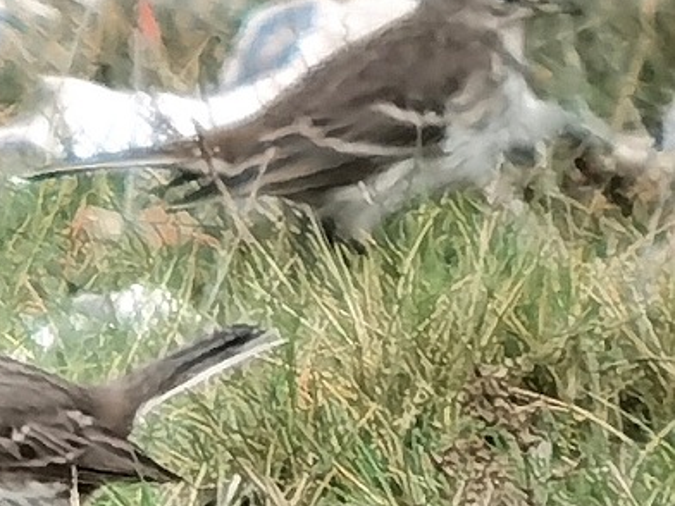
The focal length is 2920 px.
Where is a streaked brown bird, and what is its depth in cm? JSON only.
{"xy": [381, 112], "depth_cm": 84.8}
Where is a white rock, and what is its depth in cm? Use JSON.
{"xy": [181, 114], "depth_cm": 83.6}
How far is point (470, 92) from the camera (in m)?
0.843
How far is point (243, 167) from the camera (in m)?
0.830
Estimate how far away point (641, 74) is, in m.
0.843
